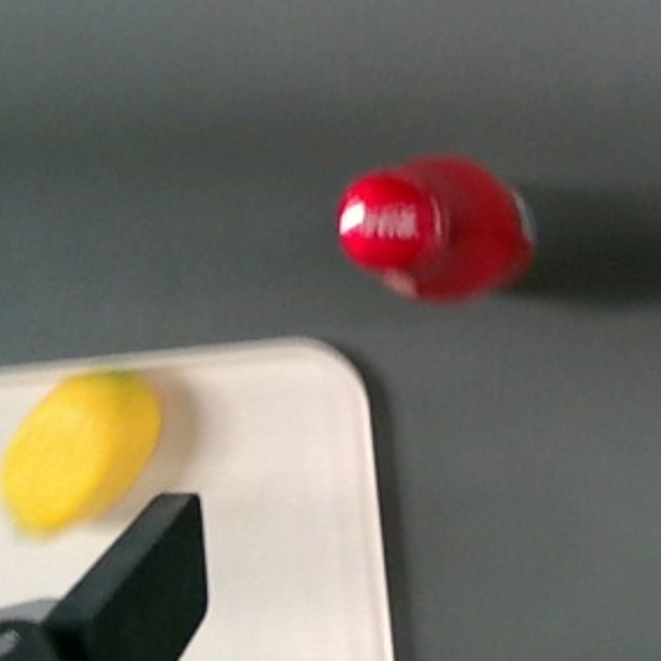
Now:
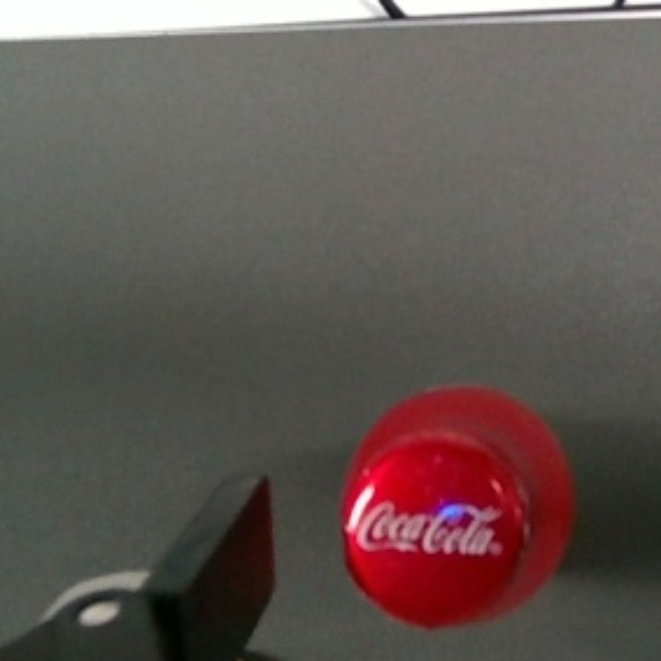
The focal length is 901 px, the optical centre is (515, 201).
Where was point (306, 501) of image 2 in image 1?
hidden
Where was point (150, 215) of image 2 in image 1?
[241, 42]
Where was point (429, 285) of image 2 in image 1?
[448, 90]
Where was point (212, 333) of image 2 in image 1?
[293, 129]
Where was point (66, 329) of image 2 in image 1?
[190, 128]
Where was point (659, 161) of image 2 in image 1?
out of view
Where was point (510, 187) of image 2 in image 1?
[510, 12]
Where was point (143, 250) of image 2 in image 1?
[238, 69]
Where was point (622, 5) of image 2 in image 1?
out of view
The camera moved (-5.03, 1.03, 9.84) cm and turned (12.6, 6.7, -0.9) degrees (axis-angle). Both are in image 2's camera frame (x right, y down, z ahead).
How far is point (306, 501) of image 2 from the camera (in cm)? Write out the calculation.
In image 1: hidden, so can't triangulate
Depth ≈ 29.9 cm
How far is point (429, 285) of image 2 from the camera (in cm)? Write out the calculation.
In image 1: (448, 90)
Lens distortion: small
Without the rotation = (448, 90) rotated by (-12.6, -6.7, 0.9) degrees = (341, 287)
Parallax in x = 341 - 429 = -88 px
Pixels from centre = 341 - 515 = -174 px
Depth = (focal length * move right - pixels from centre * move ahead) / parallax = (901 * (-5.03) - (-174) * 9.84) / (-88) = (-4532.03 - (-1712.16)) / (-88) = -2819.87 / (-88) = 32.0 cm
